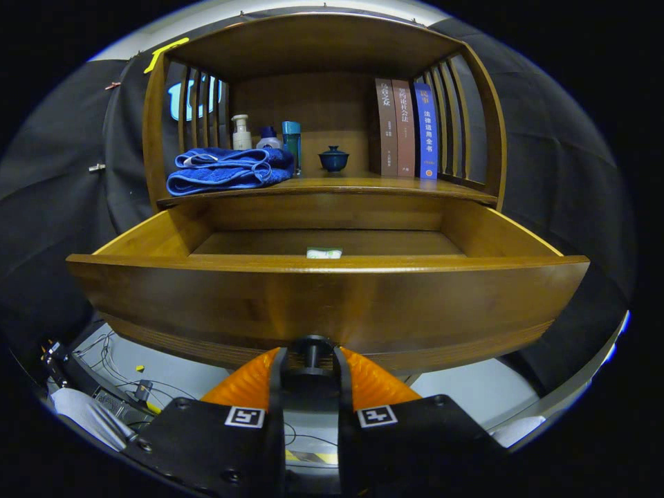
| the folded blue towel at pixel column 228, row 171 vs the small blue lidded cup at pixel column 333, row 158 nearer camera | The folded blue towel. |
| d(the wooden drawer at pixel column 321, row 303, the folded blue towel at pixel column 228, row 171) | 0.252 m. |
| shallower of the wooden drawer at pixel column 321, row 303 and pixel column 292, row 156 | The wooden drawer at pixel column 321, row 303. |
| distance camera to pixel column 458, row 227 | 0.356 m. |
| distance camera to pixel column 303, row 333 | 0.129 m. |
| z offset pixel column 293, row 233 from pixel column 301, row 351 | 0.275 m. |
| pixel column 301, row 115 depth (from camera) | 0.498 m. |
